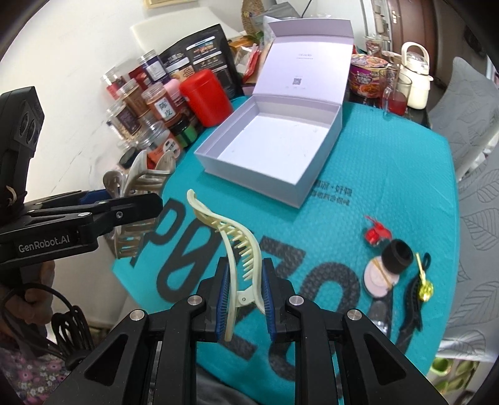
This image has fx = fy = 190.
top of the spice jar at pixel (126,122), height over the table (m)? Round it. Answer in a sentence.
It reaches 0.21 meters.
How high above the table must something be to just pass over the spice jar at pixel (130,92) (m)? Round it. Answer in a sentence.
Its top is 0.23 meters up.
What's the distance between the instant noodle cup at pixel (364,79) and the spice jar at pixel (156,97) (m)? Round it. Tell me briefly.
Around 0.53 meters.
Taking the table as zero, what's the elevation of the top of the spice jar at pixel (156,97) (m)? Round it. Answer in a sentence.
Its top is 0.19 meters up.
